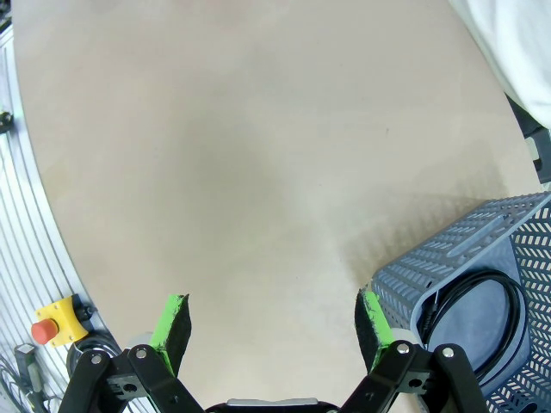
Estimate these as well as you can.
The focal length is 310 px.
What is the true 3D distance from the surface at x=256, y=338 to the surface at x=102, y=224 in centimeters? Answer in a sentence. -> It comes to 21.5 cm.
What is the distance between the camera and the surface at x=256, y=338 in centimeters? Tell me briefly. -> 32.3 cm from the camera.
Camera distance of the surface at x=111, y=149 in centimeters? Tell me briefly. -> Approximately 31.3 cm.
